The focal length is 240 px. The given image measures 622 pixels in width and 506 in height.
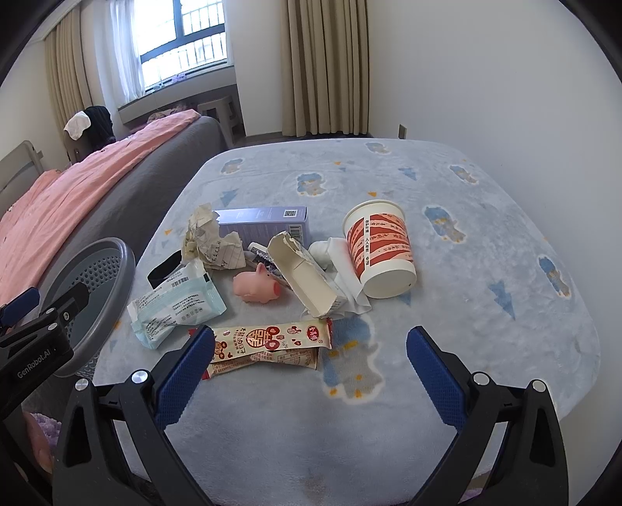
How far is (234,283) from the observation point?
0.23m

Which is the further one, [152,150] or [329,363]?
[152,150]

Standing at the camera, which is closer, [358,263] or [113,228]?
[358,263]

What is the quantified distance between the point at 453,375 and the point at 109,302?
1.124 feet

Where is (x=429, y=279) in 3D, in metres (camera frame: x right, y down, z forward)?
(0.133, 0.021, 0.245)

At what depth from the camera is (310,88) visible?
4.869 feet

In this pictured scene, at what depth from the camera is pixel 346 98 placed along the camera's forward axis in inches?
60.27

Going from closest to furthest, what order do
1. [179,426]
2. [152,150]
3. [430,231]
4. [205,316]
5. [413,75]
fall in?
[179,426] < [205,316] < [430,231] < [152,150] < [413,75]

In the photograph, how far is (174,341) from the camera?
0.683 ft

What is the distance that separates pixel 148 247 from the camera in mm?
316

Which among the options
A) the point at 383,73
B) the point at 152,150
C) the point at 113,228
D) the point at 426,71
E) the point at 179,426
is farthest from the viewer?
the point at 383,73

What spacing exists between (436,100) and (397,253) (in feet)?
3.09

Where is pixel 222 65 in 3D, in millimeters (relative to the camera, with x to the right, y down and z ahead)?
(-852, -1854, 1577)

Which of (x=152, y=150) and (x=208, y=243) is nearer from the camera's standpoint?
(x=208, y=243)

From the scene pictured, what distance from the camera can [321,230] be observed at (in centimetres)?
31.3

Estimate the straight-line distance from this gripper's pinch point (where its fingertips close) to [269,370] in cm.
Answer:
9.3

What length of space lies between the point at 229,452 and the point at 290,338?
11.5 cm

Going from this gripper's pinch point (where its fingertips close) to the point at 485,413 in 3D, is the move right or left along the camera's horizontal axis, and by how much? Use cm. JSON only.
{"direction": "right", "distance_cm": 4.9}

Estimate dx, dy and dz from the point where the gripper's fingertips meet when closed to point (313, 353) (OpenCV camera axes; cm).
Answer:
(0.0, 3.9, 5.6)

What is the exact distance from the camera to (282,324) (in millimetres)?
205

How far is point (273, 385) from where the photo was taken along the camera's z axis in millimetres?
180

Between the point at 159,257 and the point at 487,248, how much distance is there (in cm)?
47.3

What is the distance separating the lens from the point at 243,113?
1.72m

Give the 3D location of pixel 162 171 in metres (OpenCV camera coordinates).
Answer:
(-0.487, -0.289, 0.628)

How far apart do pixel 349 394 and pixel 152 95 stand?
2742 millimetres

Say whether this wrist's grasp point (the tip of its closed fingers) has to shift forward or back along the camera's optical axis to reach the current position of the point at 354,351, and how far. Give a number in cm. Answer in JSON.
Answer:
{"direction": "forward", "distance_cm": 6.9}

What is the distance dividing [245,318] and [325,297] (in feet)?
0.30
